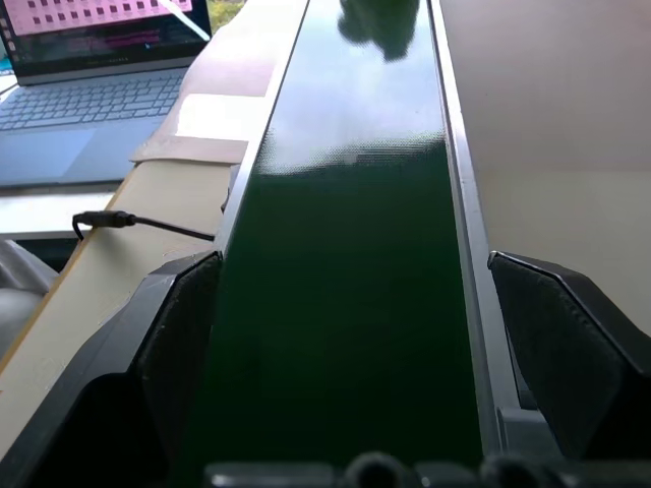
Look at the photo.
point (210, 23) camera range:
48 centimetres
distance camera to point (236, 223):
16 centimetres
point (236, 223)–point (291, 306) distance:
5 centimetres
